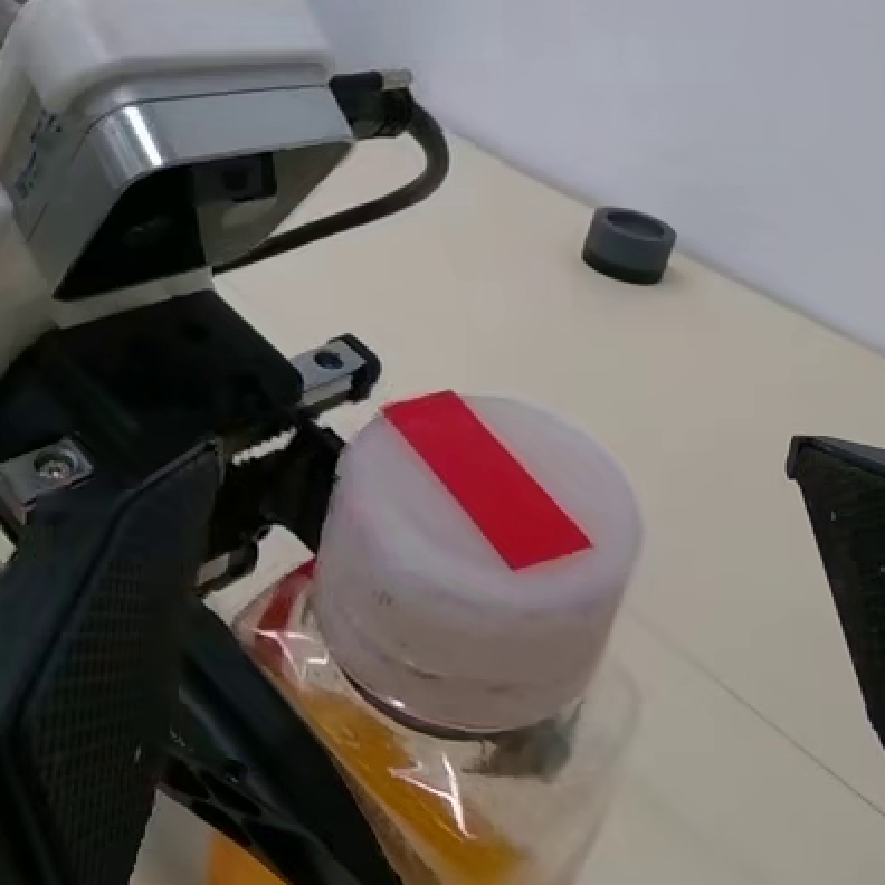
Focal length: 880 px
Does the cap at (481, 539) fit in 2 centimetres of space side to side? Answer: No
